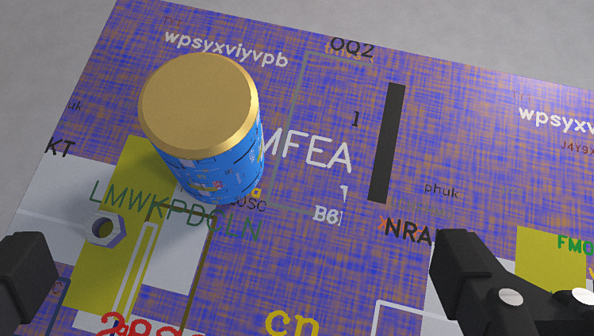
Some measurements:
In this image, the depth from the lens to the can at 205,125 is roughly 0.251 meters.
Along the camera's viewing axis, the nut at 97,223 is 0.331 meters out.
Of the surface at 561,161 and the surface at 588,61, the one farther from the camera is the surface at 588,61.
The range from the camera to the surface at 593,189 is 0.365 meters.
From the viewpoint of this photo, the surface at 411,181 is 0.361 meters away.
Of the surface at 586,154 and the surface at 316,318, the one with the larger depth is the surface at 586,154.
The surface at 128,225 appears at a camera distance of 0.339 meters.
